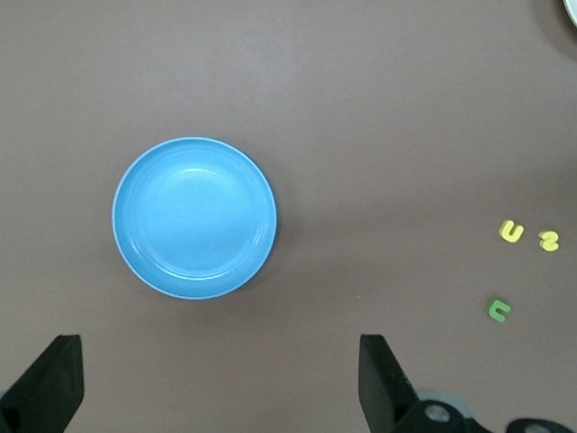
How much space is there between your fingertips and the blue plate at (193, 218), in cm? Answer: The gap is 42.3 cm.
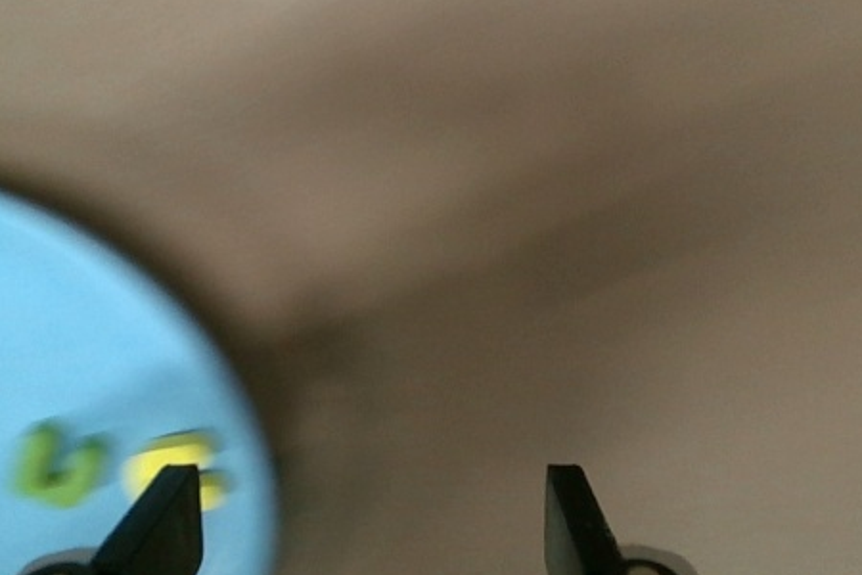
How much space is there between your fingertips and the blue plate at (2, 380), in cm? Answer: The gap is 12.4 cm.
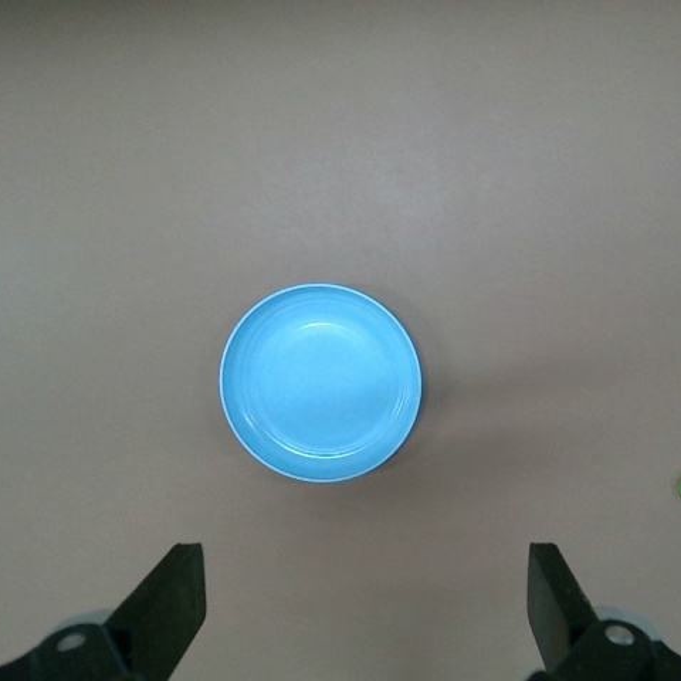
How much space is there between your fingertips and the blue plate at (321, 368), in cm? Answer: The gap is 39.9 cm.
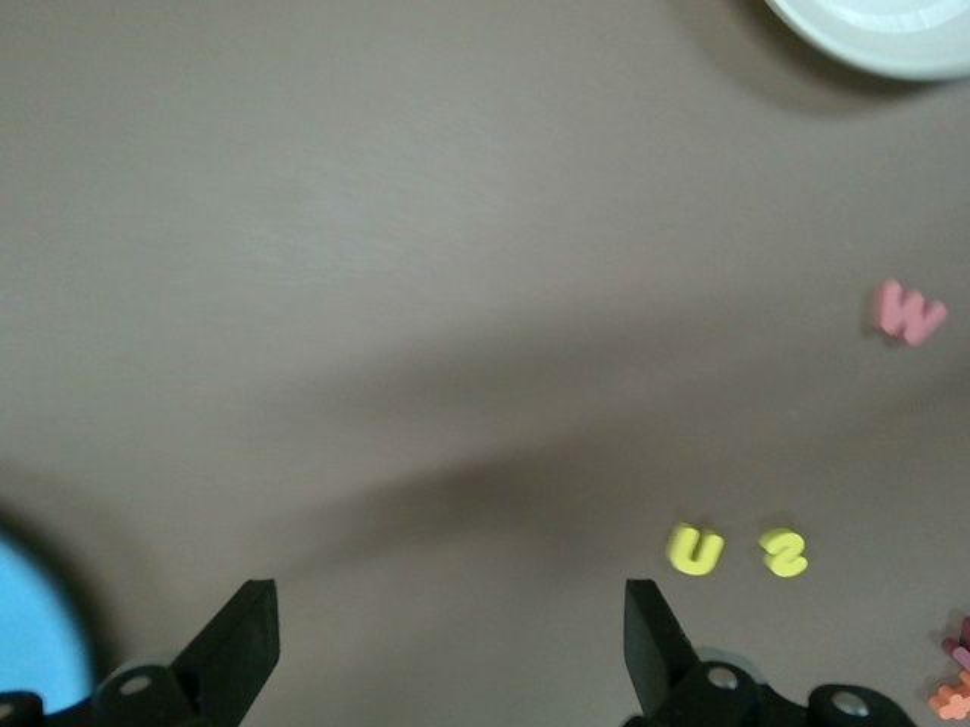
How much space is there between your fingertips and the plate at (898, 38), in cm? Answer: The gap is 30.9 cm.
